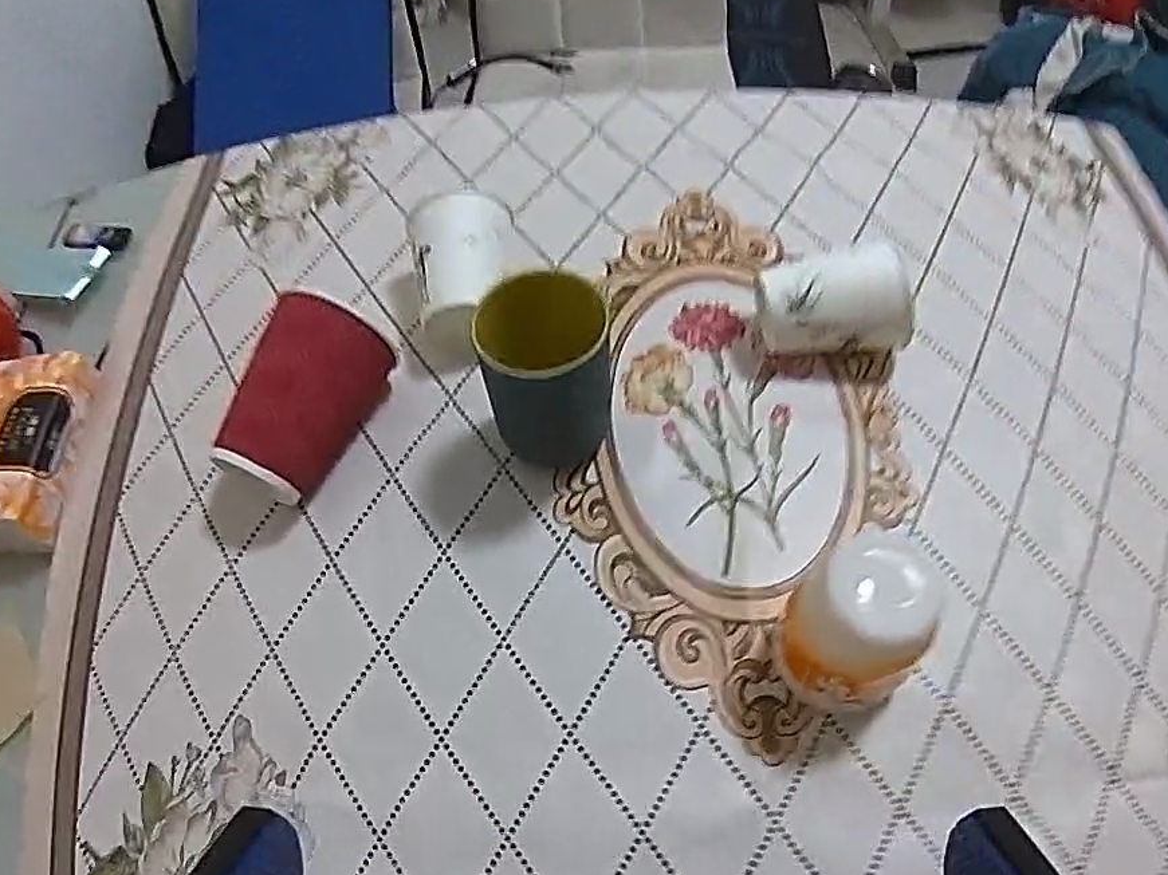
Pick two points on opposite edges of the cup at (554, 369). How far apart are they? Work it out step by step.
Actual size: about 6.3 cm
Edges: (482, 373), (610, 366)
Size in the image = sqrt((610 - 482)^2 + (373 - 366)^2) = 128 px
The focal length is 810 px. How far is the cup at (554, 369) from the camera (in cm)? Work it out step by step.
Distance from the camera = focal length * actual size / size in the image = 810 * 6.3 / 128 = 39.9 cm
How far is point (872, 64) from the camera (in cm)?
197.0
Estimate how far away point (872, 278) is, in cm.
46.5
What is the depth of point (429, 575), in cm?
44.7
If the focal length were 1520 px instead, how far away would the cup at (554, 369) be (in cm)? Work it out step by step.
Distance from the camera = focal length * actual size / size in the image = 1520 * 6.3 / 128 = 74.8 cm
